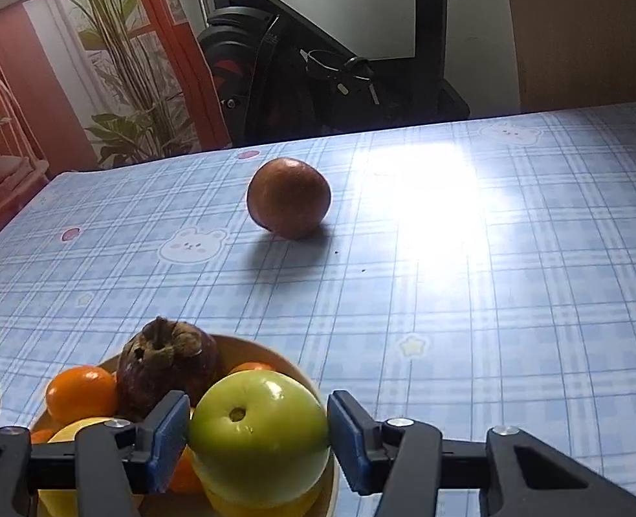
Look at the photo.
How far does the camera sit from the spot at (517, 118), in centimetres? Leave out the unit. 51
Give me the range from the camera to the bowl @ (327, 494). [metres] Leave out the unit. 0.20
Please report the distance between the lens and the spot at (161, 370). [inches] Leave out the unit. 9
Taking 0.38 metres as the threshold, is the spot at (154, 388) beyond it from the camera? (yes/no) No.
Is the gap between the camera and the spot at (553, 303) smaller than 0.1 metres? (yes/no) No.
